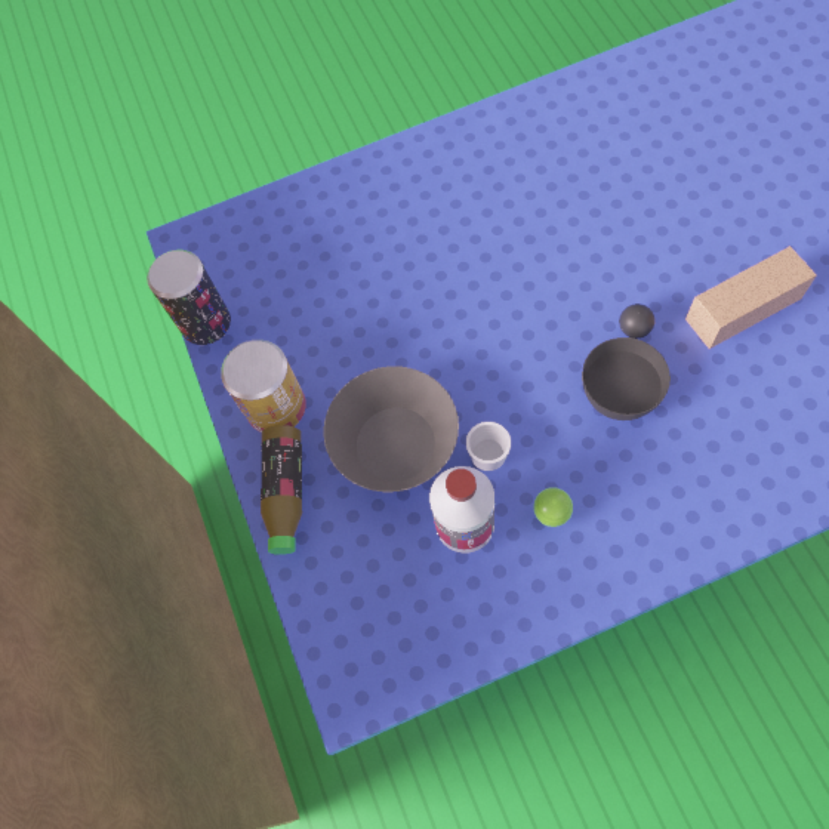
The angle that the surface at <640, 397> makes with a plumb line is 90°.
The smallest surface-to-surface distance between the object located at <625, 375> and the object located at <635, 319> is 1 centimeter.
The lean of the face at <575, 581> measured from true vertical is 90°.
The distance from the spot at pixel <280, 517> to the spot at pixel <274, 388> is 14 centimeters.
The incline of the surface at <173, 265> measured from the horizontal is 0°.
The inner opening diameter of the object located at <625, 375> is 10 centimeters.
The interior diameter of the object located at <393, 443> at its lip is 15 centimeters.
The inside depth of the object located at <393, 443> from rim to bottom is 5 centimeters.
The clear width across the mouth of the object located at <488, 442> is 4 centimeters.
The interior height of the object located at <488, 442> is 4 centimeters.
